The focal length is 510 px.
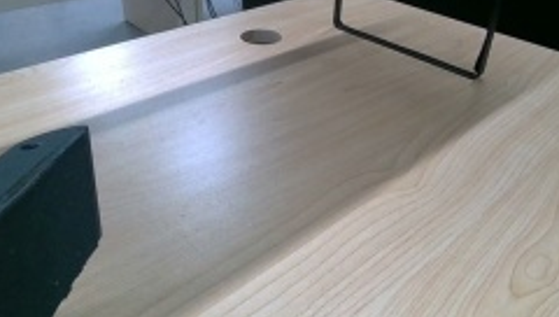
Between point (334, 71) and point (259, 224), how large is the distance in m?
0.325

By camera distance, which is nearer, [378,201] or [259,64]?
[378,201]

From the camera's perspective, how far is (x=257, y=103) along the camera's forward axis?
0.592 m

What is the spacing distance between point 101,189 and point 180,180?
69mm

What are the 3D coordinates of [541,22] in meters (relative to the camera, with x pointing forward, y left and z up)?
(1.177, -0.624, 0.324)

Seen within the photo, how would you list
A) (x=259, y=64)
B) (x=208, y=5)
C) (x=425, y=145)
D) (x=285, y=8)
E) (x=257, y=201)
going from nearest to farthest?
(x=257, y=201), (x=425, y=145), (x=259, y=64), (x=285, y=8), (x=208, y=5)

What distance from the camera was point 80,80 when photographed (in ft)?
2.055

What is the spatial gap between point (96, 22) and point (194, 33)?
201.7 cm

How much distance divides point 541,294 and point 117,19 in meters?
2.600

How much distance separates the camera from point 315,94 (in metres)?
0.622

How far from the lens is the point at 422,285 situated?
0.371m

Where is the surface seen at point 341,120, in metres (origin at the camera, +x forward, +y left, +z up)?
(0.569, -0.069, 0.044)

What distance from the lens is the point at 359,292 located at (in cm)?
36.4

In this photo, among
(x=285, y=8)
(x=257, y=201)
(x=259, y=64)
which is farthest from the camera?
(x=285, y=8)

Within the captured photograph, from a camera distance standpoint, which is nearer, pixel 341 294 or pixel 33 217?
pixel 33 217

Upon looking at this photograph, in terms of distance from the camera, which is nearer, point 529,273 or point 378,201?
point 529,273

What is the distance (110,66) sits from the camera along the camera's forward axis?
2.165 ft

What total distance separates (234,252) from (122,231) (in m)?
0.092

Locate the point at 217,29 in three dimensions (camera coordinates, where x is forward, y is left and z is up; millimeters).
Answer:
(792, 98, 206)

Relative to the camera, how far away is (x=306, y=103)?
0.598 m

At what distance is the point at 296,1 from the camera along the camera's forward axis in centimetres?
93.2

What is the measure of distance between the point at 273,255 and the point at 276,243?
1.3 centimetres

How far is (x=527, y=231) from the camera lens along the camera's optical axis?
421mm
